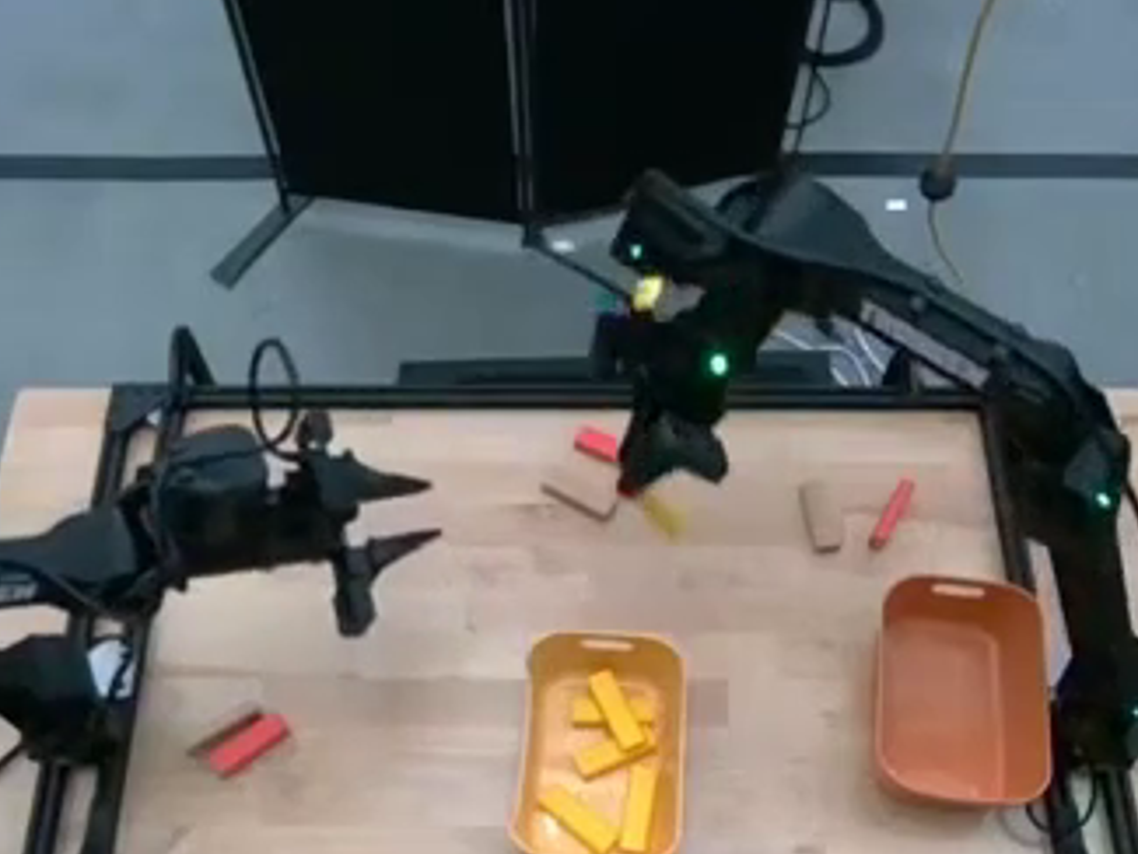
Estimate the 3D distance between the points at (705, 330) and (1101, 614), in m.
0.363
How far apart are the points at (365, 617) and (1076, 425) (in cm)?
52.5
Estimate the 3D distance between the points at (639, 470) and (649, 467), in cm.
0.9
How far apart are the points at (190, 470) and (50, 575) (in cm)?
12.2
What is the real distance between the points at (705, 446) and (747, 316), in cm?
9.7
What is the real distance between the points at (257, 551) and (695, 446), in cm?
34.4
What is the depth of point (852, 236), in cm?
71.1
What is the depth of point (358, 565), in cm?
87.5
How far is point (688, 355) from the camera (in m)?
0.806
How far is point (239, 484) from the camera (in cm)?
77.4
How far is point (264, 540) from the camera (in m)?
0.851
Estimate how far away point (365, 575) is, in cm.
86.4
